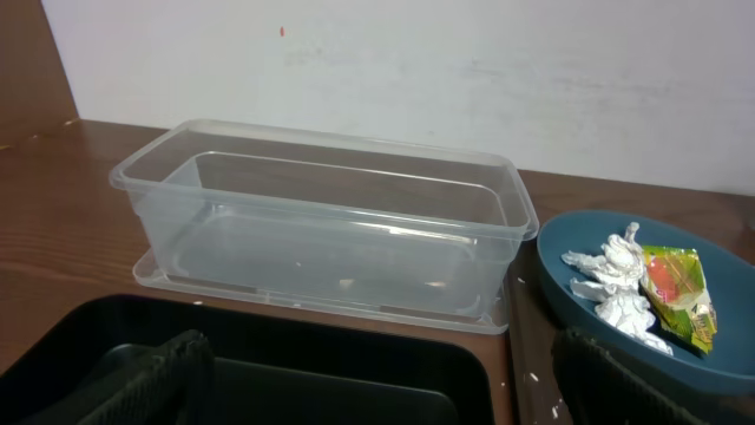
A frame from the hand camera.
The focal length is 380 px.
The wrapper near (678,289) lies to the gripper's right.
Relative to the gripper, the tub near (320,224) is on the left.
In the pointing direction, the distance still to close between the jaws and the tub near (320,224) is 18 centimeters.
The arm brings its fingertips to the black tray near (296,366) by translating the gripper 6 centimeters left, 14 centimeters down and 12 centimeters forward.
Straight-line range from the fingertips to the tissue near (614,278): 34 centimeters.
Distance from the fingertips to the plate near (566,296): 25 centimeters.
